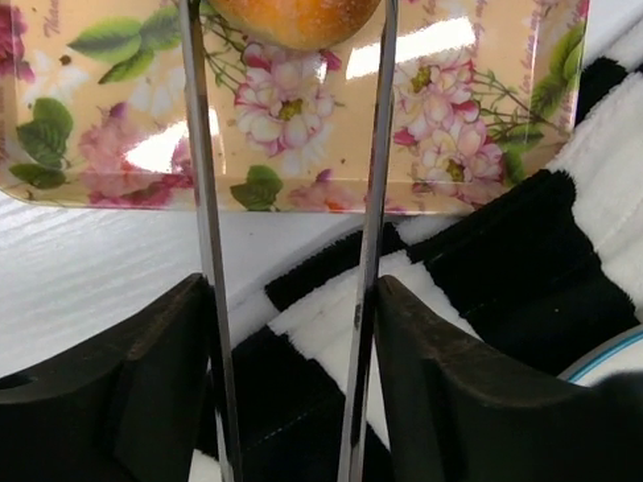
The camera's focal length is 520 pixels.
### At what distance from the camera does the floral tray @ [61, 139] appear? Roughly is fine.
7 inches

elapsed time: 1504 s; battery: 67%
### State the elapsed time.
1504 s

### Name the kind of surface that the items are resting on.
a white tabletop

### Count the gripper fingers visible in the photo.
two

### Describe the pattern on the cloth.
black and white checks

